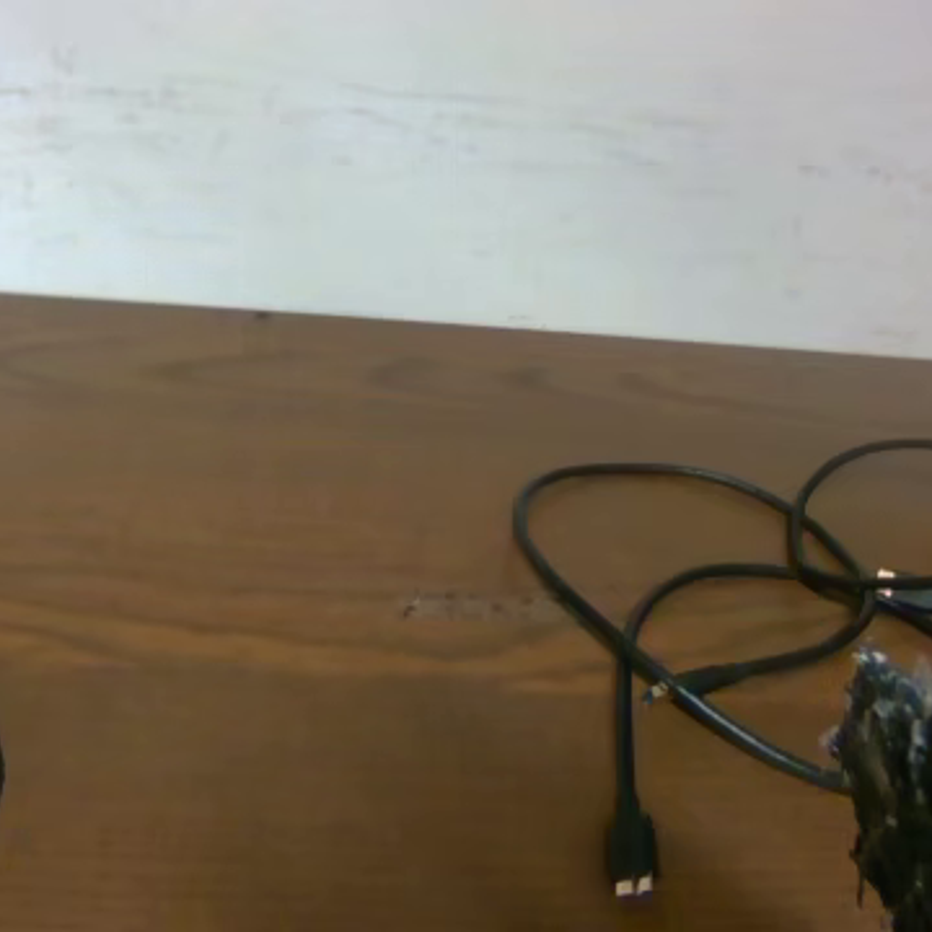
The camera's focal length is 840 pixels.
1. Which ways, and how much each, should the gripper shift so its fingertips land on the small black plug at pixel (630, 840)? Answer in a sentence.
Using the gripper's own axes, the move from the fingertips to the small black plug at pixel (630, 840) is 7.5 cm to the right, 15.2 cm down and 12.4 cm forward.
